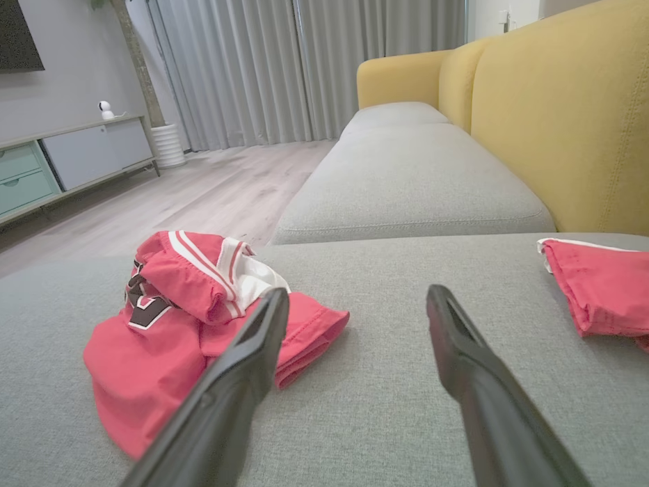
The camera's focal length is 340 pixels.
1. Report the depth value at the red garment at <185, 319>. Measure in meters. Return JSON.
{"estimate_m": 0.3}
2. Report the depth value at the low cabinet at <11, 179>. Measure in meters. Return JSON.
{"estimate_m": 1.9}
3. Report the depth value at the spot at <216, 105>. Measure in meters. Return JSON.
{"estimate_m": 3.9}
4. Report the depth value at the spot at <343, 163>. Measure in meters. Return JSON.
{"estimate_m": 1.0}
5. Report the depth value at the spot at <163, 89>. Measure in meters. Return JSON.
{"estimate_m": 3.7}
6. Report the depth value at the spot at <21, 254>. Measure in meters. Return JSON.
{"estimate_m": 1.8}
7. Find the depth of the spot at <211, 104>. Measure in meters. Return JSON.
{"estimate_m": 3.9}
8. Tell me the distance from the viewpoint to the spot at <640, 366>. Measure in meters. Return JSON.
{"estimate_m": 0.2}
